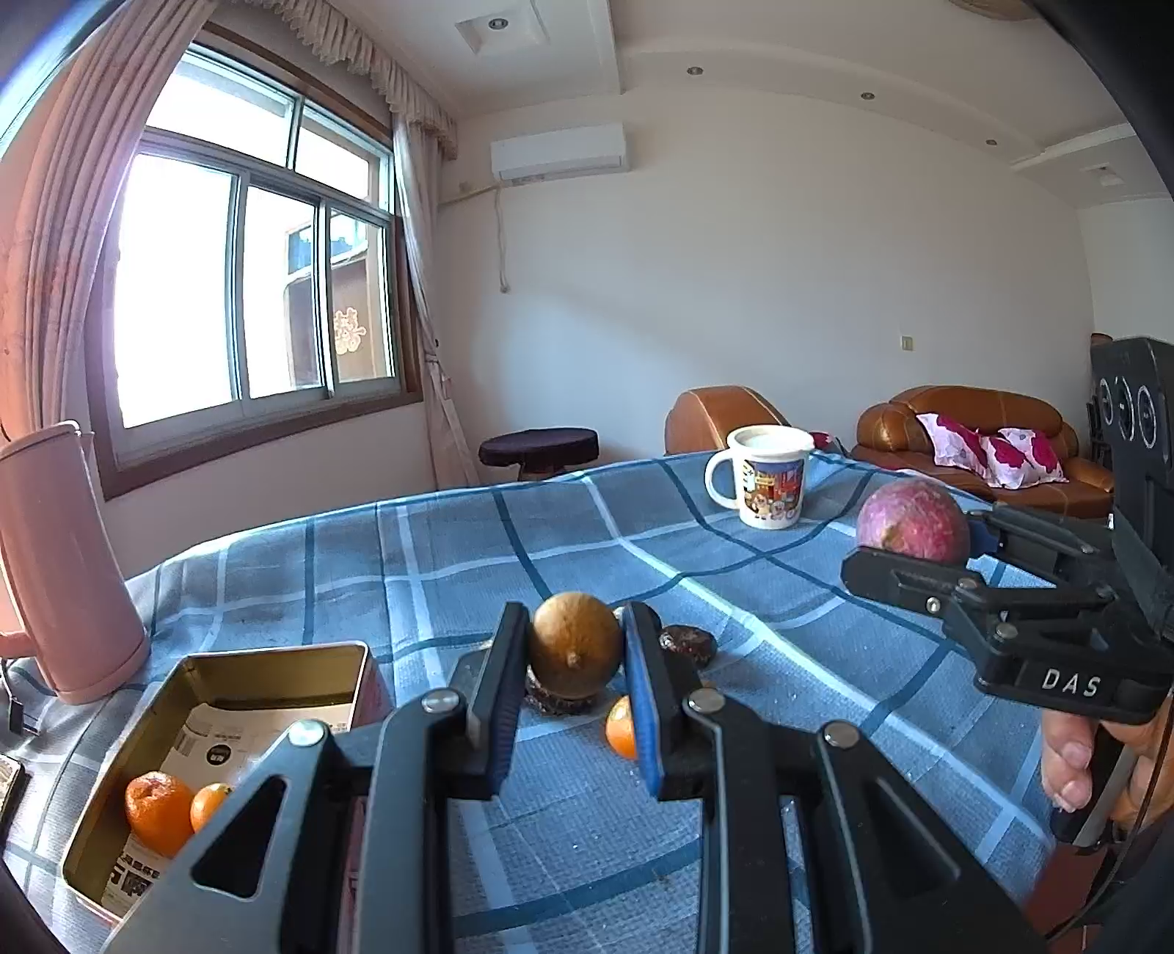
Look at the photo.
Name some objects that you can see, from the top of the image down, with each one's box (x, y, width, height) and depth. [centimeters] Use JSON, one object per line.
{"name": "pink curtain", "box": [393, 115, 87, 374], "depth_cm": 177.7}
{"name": "white air conditioner", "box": [491, 123, 137, 61], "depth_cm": 196.2}
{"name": "brown leather sofa", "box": [665, 385, 123, 69], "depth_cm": 147.7}
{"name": "white printed mug", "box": [705, 424, 109, 106], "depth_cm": 43.0}
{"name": "dark purple stool", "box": [478, 428, 121, 53], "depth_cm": 212.8}
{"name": "dark dried date", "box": [659, 625, 59, 44], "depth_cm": 25.1}

